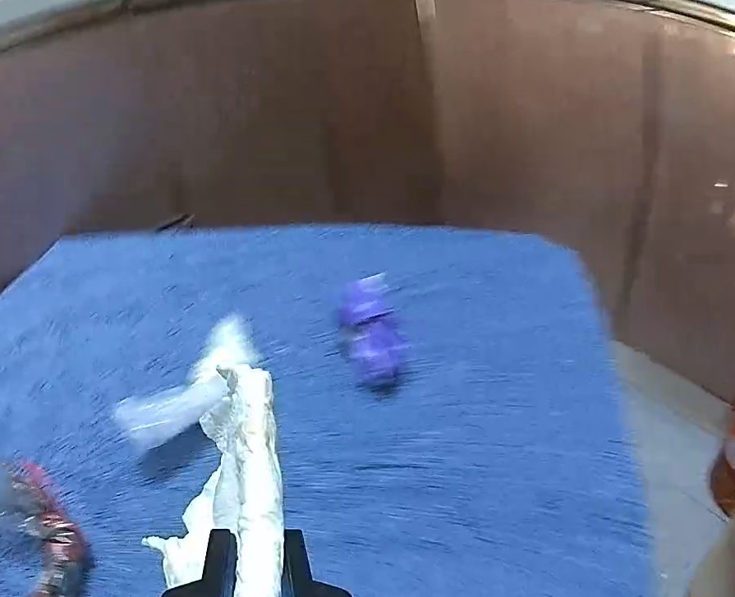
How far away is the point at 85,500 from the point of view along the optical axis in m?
0.228

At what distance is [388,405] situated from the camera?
282mm

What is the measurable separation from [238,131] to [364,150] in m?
0.276

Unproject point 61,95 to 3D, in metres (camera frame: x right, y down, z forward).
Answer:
(-0.343, -0.270, 0.498)

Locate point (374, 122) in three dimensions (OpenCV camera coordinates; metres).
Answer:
(0.025, -0.332, 0.915)

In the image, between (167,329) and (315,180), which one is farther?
(315,180)

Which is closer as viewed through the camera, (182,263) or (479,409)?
(479,409)

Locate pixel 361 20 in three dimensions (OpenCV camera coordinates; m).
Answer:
(0.019, -0.503, 0.814)

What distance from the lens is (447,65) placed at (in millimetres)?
954

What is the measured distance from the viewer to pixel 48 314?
1.340 feet

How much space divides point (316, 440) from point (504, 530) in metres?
0.111

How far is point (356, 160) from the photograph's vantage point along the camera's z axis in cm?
91.1

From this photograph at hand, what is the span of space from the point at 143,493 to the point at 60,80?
519 millimetres

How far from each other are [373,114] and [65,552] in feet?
2.872

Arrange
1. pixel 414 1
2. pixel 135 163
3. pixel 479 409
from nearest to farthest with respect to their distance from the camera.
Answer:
pixel 479 409
pixel 135 163
pixel 414 1

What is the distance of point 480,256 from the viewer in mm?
425

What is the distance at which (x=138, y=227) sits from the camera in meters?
0.635

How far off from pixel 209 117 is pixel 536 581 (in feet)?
2.219

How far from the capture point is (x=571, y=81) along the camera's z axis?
799mm

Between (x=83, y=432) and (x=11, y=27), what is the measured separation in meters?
0.490

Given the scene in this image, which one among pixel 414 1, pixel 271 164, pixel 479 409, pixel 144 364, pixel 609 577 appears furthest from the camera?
pixel 414 1

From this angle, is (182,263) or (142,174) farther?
(142,174)

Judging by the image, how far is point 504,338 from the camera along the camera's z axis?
1.084 feet
